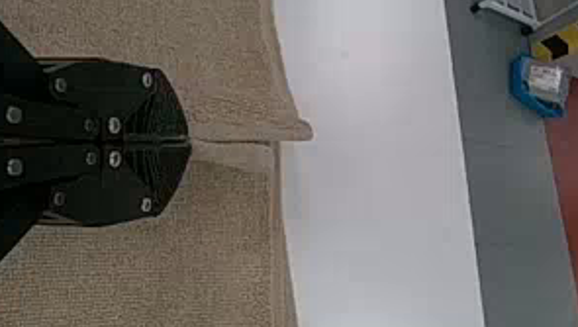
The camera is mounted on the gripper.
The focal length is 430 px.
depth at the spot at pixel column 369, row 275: 31.0 cm.
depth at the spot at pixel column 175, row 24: 27.7 cm.
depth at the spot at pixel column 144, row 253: 24.1 cm.
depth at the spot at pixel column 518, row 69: 181.8 cm.
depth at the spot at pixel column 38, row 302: 21.6 cm.
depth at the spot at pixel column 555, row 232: 175.1 cm.
